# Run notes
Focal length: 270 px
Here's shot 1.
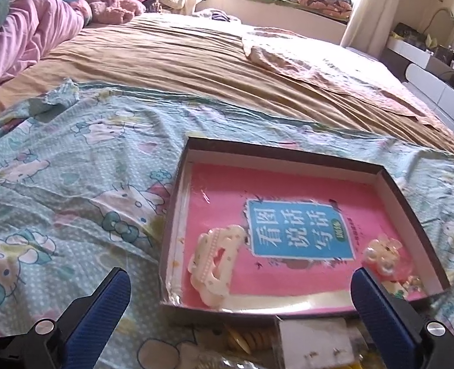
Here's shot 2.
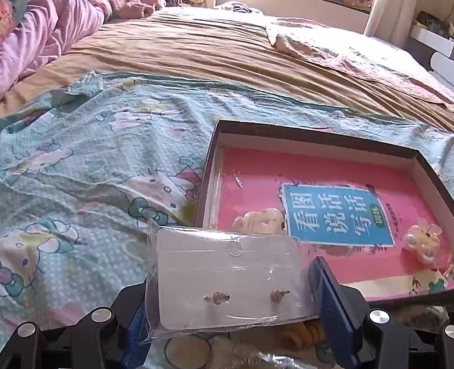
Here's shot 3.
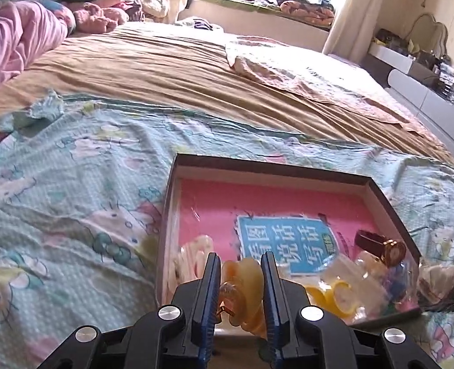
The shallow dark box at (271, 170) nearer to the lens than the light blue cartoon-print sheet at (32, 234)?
no
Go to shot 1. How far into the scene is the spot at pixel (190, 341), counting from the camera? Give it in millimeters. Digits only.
189
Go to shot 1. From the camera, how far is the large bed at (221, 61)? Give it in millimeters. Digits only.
762
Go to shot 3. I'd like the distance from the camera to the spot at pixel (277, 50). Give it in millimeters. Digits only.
1314
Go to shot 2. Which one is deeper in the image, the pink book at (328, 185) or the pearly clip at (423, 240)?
pink book
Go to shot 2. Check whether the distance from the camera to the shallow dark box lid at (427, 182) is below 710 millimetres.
yes
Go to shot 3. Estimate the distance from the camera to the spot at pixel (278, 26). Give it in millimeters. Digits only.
2432
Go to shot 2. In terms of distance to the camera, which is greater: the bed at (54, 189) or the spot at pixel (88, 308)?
bed at (54, 189)
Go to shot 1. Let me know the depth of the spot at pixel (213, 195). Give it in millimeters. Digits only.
322
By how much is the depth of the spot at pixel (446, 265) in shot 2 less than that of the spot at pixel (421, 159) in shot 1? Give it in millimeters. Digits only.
276
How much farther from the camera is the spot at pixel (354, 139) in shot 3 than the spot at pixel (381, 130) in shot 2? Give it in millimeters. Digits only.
153
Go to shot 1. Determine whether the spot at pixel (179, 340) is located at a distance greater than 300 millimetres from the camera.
no
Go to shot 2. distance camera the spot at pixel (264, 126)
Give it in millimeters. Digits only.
332
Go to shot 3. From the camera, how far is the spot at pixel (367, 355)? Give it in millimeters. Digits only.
57
